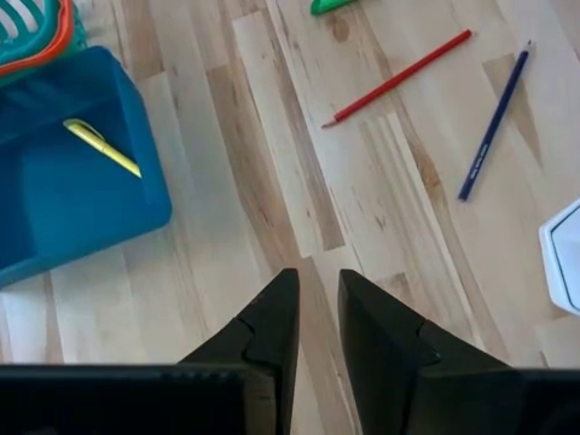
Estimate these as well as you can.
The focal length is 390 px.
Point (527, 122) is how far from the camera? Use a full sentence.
The depth of point (527, 122) is 37.7 cm.
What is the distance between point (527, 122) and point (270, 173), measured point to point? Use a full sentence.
The distance separating point (527, 122) and point (270, 173) is roughly 25.6 cm.
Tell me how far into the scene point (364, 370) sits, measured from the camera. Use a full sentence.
Point (364, 370) is at a depth of 8.1 cm.
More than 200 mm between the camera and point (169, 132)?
Yes
